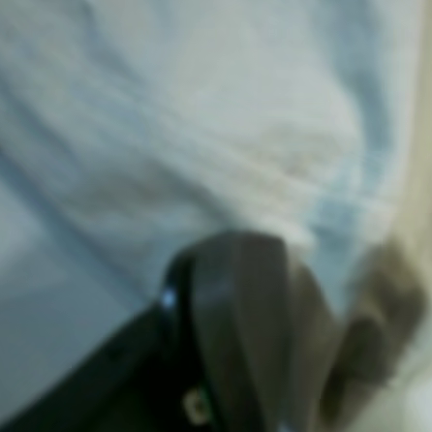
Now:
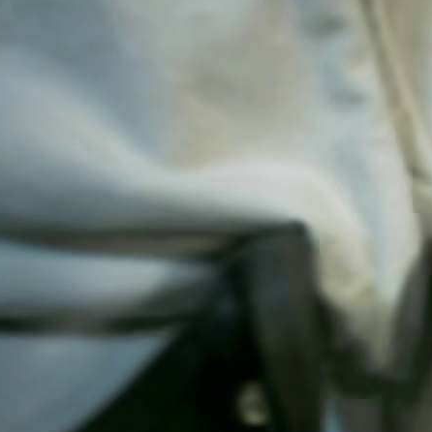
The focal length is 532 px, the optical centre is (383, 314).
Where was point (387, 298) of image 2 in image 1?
out of view
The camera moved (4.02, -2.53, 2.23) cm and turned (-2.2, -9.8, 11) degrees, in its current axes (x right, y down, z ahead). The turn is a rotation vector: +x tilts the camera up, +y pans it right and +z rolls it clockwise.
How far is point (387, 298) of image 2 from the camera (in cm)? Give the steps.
In image 1: out of view, so can't triangulate
Depth by eye ≈ 10.3 cm
